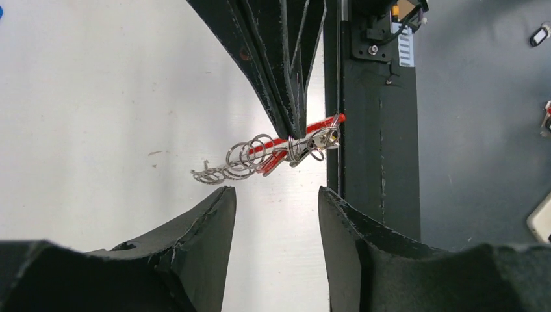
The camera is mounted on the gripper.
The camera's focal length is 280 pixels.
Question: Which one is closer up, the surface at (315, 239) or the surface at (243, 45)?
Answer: The surface at (243, 45).

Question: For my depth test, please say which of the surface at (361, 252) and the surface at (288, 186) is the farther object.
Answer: The surface at (288, 186).

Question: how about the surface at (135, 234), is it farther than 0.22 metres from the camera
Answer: Yes.

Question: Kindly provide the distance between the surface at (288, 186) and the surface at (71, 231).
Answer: Around 0.272 metres.

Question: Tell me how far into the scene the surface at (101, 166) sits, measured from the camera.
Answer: Around 0.343 metres.

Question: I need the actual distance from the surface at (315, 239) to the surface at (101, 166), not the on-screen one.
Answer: Around 0.294 metres.

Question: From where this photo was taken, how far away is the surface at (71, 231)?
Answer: Around 0.329 metres.

